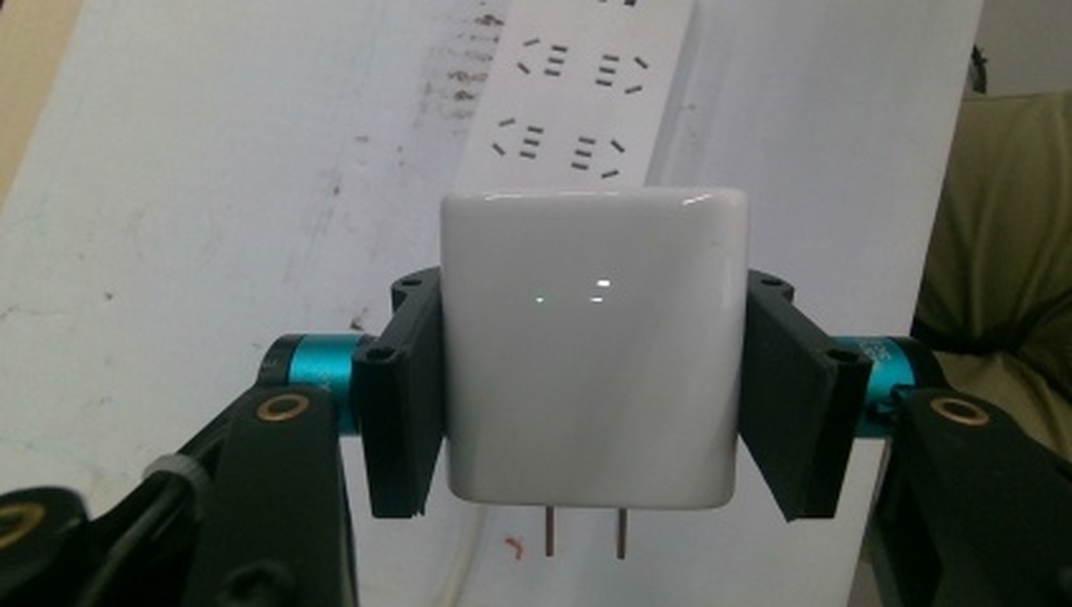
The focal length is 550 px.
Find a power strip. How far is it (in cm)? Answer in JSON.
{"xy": [567, 120], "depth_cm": 25.6}
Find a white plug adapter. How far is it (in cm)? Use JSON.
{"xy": [597, 276], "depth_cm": 8.5}
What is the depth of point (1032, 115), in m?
0.356
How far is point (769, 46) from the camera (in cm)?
27.6
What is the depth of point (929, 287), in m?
0.402
